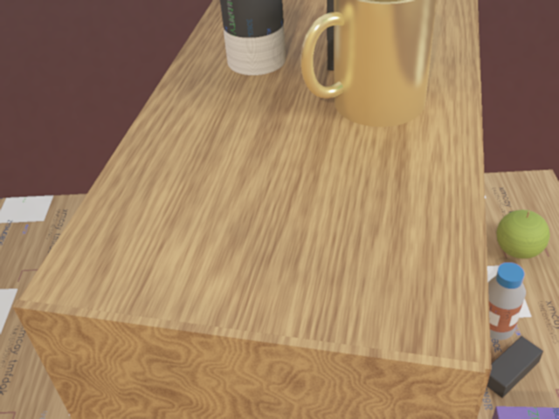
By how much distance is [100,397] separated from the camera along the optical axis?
491 millimetres

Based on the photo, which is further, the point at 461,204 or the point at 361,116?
the point at 361,116

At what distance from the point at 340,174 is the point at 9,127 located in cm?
230.4

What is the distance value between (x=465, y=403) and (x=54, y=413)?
53.8 cm

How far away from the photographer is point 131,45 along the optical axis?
2.96m

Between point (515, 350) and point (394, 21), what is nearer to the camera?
point (394, 21)

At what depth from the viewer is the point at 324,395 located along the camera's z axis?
42.4 centimetres

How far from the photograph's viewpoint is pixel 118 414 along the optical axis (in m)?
0.50

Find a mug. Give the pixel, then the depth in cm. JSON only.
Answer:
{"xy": [376, 58], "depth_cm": 51.6}

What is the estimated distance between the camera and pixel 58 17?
3.23 m

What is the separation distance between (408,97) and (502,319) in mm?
357

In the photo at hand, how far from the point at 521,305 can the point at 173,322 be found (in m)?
0.50

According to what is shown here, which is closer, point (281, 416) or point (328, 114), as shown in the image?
point (281, 416)

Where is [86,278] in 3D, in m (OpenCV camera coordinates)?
(-0.134, 0.048, 0.446)

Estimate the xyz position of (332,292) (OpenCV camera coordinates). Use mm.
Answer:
(35, 55, 424)

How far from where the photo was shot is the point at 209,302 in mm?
424

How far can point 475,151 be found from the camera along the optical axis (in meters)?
0.53

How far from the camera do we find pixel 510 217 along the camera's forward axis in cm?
87.3
